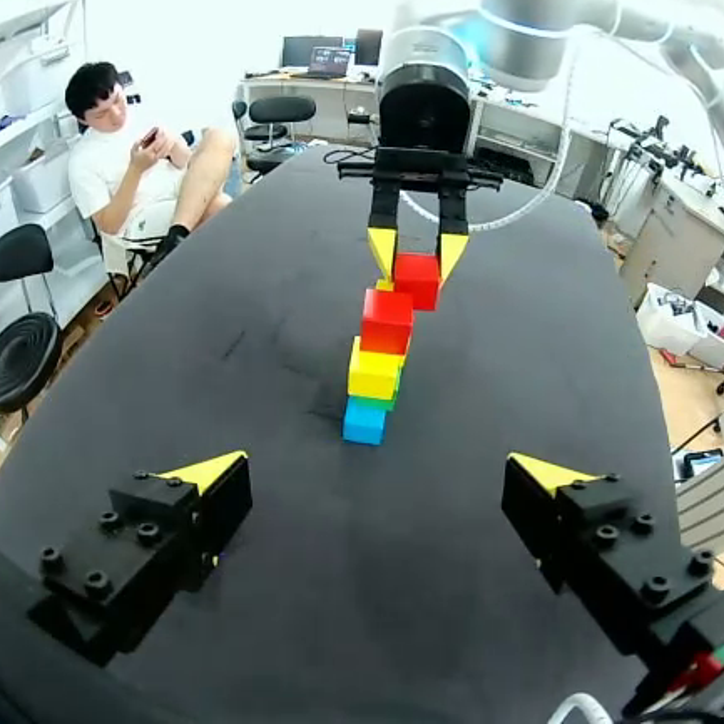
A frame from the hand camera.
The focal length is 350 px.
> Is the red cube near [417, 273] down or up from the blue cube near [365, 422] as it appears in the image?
up
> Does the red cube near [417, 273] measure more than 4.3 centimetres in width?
No.
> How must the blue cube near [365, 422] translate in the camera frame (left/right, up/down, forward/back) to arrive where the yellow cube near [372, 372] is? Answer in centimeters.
right 0.5, up 4.3, back 4.0
